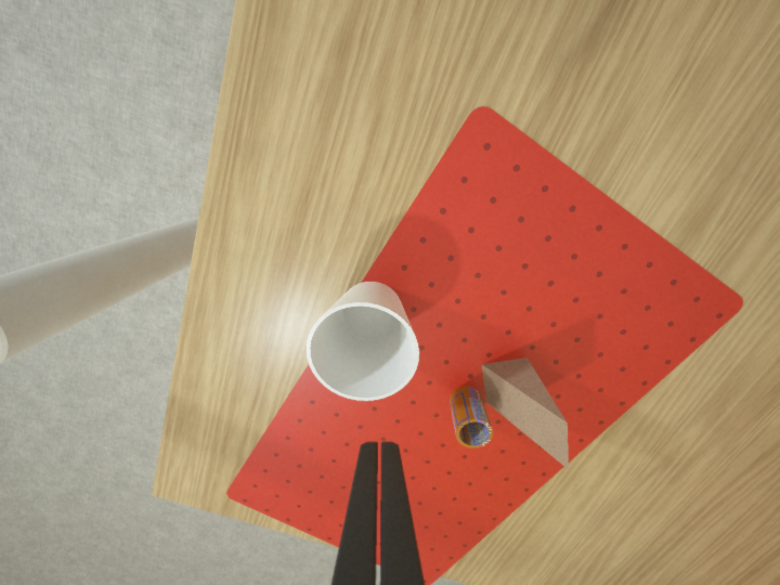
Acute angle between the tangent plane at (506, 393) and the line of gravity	26 deg
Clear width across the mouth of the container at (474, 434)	31 millimetres
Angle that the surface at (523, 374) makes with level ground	90 deg
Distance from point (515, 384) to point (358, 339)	163 millimetres
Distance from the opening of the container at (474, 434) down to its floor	50 millimetres
